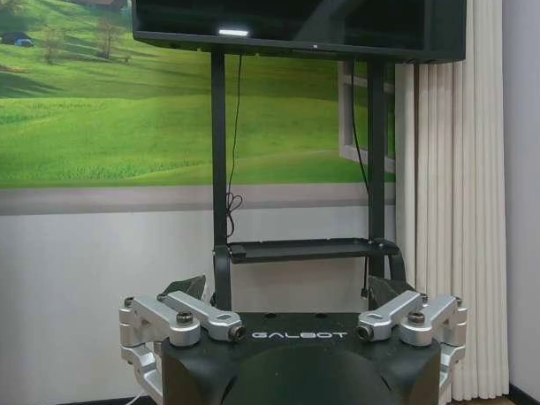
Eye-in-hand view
Looking through the camera, the spot at pixel column 227, row 105 is about 1169 mm away.
By my estimate, the spot at pixel column 461, row 151 is 1154 mm from the camera.
In camera coordinates, the spot at pixel column 131, row 210 has a depth of 1139 mm.
